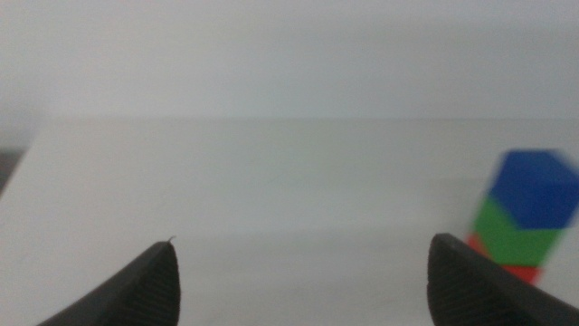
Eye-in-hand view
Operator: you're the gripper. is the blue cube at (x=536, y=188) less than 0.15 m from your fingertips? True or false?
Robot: False.
